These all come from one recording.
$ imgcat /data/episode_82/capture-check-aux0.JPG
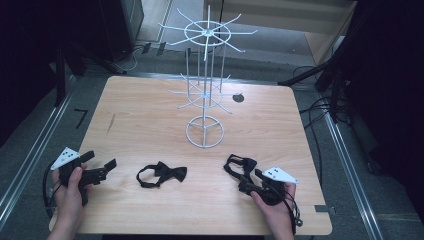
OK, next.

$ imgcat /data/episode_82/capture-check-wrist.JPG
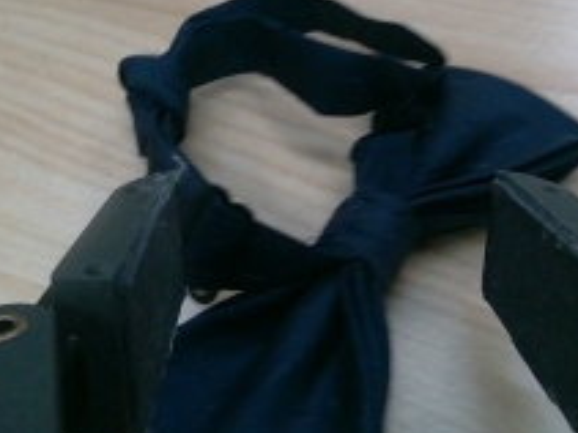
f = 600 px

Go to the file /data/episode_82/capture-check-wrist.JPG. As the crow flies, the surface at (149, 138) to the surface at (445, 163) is 67 mm.
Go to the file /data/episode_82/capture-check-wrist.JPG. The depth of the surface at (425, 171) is 116 mm.
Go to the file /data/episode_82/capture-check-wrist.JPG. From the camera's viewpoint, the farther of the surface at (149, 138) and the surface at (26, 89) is the surface at (26, 89).
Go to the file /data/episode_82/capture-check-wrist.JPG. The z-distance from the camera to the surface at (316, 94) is 144 mm.
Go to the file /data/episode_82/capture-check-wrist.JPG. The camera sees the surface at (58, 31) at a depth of 192 mm.
